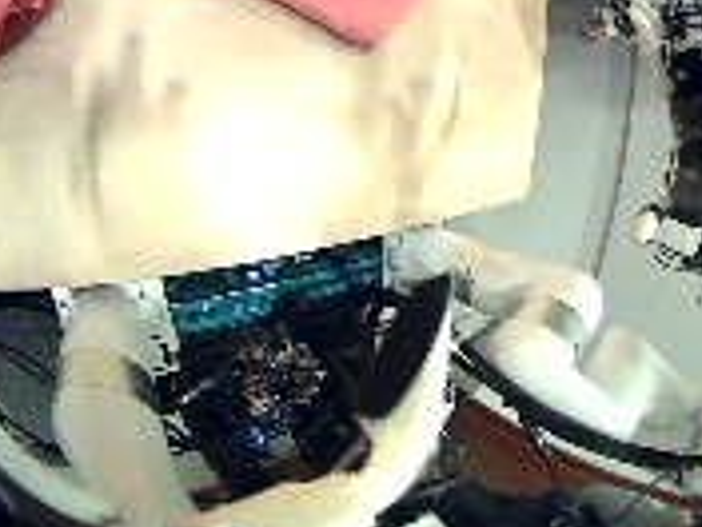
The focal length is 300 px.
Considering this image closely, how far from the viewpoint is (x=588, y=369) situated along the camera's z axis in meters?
0.255

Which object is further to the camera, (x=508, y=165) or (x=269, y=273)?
(x=508, y=165)

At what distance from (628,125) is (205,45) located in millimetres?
1152

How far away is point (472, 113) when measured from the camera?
0.428m

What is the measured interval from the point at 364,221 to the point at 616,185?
0.959m

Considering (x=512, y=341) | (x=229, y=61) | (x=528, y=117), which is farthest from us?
(x=528, y=117)

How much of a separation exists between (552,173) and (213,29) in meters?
1.155

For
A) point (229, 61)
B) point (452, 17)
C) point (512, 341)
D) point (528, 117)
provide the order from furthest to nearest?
point (528, 117), point (452, 17), point (512, 341), point (229, 61)

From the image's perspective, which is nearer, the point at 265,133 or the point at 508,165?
the point at 265,133

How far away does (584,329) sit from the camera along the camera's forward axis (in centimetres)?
27.2

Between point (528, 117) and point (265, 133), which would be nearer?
point (265, 133)

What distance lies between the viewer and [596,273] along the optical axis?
0.924 meters

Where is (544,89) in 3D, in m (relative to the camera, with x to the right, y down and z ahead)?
(0.713, -0.612, 0.835)

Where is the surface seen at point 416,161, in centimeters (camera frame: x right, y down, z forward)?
(9.1, -14.2, 40.7)

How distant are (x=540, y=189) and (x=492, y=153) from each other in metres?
0.683

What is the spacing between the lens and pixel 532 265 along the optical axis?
1.173ft

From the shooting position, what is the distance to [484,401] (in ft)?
4.890

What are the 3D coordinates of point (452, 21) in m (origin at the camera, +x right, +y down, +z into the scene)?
(0.136, -0.345, 0.325)

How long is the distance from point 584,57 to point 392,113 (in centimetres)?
94.6

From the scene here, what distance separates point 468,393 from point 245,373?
128.6cm

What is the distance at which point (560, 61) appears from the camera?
73.9cm

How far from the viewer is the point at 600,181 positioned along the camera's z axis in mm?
801

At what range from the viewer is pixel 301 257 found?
43.4 cm
